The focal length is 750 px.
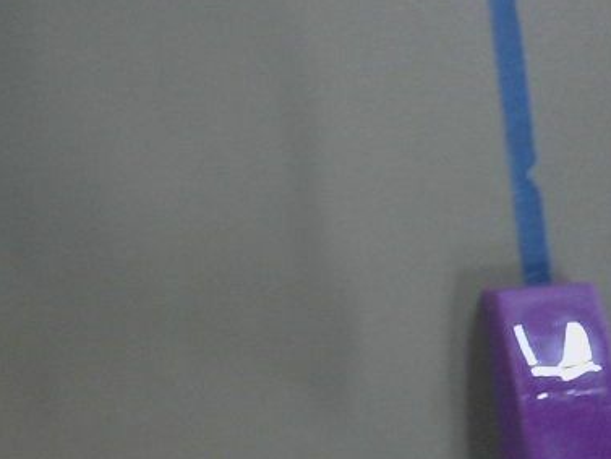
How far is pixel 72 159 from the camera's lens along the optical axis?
285mm

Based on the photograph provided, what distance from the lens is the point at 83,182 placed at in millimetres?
284

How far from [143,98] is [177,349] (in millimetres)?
94

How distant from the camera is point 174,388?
10.97 inches

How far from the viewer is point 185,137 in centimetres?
28.3

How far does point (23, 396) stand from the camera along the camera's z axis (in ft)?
0.92

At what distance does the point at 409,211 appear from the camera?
278 millimetres

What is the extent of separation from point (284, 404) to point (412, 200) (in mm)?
89

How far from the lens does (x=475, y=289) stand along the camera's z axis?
0.902 feet

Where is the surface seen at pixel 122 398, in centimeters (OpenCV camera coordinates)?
(-6.7, 6.2, 27.9)

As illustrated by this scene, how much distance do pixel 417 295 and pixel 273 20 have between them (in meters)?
0.12

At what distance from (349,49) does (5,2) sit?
12.9 cm

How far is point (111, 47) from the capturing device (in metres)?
0.28

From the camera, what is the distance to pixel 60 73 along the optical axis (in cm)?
28.6

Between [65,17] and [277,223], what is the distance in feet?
0.36

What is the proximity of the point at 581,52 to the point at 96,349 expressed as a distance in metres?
0.21

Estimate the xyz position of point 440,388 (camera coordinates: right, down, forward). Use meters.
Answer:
(0.049, 0.058, 0.273)

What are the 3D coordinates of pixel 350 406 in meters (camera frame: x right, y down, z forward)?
(0.017, 0.065, 0.275)
